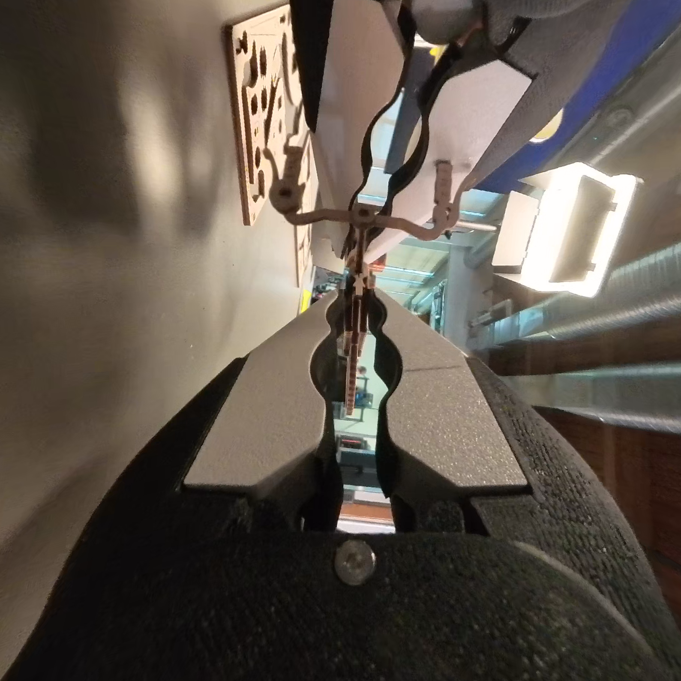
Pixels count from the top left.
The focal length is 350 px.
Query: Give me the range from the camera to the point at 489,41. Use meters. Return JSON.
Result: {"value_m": 0.095}
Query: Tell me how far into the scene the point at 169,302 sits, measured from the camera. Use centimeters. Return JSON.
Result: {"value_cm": 12.5}
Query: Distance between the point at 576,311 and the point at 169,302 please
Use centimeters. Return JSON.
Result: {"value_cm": 346.1}
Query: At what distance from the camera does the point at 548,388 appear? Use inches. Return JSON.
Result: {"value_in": 129.1}
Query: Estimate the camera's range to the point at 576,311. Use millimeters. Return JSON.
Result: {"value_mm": 2860}
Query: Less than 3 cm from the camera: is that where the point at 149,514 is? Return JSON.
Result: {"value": false}
